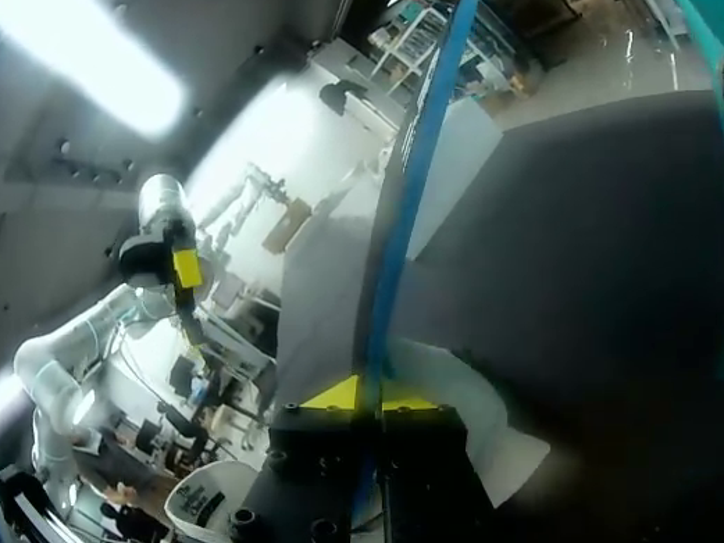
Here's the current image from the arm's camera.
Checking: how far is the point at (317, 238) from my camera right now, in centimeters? 148.4 cm.
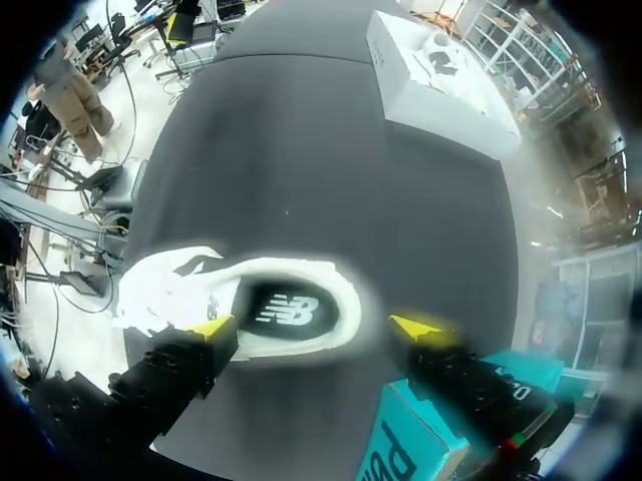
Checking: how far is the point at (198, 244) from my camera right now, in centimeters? 24.4 cm.
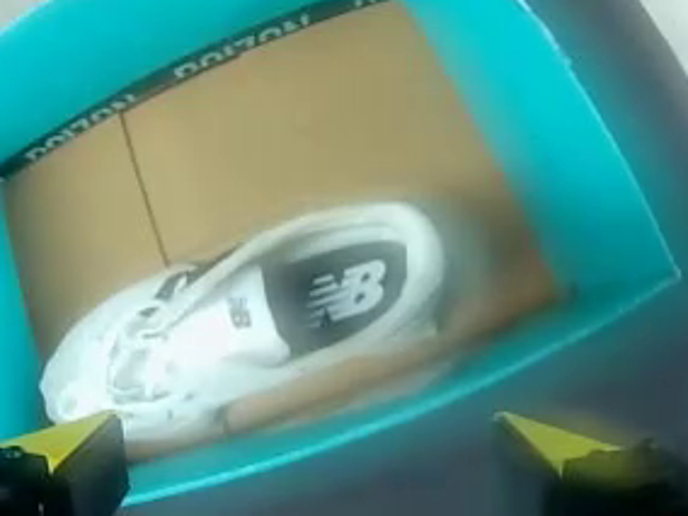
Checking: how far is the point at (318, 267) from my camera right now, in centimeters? 29.4 cm.
